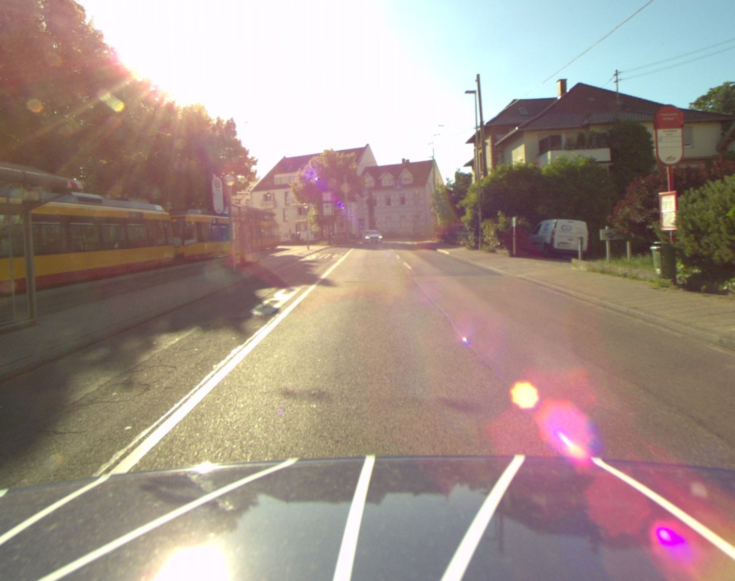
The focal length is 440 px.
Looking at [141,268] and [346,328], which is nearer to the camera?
[346,328]

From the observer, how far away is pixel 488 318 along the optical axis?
7.89 metres

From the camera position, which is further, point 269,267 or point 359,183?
point 359,183

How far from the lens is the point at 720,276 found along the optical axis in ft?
25.4

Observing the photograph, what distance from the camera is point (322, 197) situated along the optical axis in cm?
5241

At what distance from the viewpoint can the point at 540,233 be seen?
20811 millimetres

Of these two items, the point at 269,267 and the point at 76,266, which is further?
the point at 269,267

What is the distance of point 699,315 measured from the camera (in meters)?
7.03

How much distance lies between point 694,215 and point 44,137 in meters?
26.7

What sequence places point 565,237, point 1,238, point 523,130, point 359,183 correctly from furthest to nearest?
point 359,183 → point 523,130 → point 565,237 → point 1,238

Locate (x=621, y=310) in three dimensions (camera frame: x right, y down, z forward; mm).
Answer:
(4526, 330, 7899)

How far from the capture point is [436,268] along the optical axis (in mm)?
17245

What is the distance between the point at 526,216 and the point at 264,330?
1953 cm

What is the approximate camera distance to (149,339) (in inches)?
294

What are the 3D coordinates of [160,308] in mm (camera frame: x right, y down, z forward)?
(-4597, 366, 10019)

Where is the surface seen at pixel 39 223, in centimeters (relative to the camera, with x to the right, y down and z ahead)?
(-1034, -214, 1387)

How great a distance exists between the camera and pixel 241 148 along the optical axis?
3921cm

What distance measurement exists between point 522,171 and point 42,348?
881 inches

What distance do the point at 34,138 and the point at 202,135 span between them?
12397mm

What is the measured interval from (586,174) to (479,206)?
18.1 ft

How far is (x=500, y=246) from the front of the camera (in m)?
21.0

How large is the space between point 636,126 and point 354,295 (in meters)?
22.4

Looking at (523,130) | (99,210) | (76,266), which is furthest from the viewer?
(523,130)
